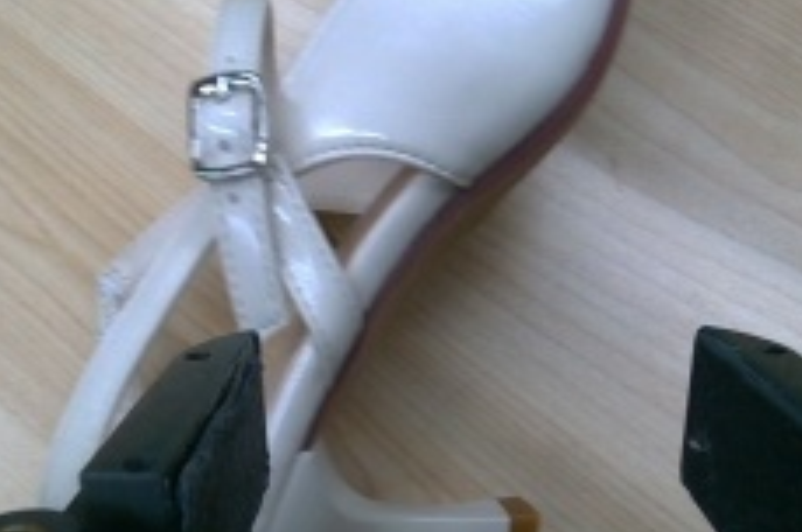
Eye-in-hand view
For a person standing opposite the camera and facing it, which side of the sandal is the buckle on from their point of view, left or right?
right
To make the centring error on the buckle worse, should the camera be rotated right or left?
right
